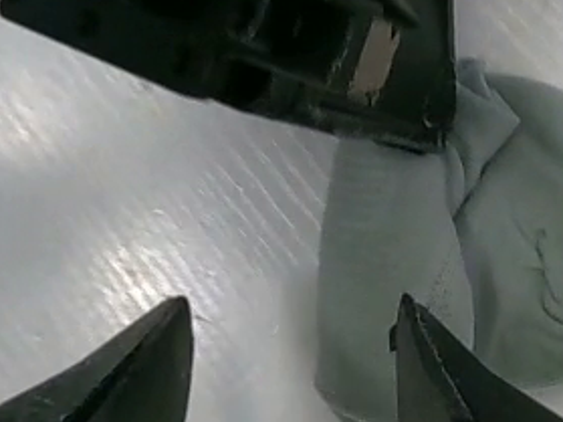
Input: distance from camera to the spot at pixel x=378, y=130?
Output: 149 mm
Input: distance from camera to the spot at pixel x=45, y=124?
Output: 211 mm
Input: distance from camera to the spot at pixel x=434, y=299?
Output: 179 mm
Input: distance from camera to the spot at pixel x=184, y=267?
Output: 203 mm
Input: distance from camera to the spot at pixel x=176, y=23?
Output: 98 mm
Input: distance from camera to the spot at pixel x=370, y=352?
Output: 181 mm
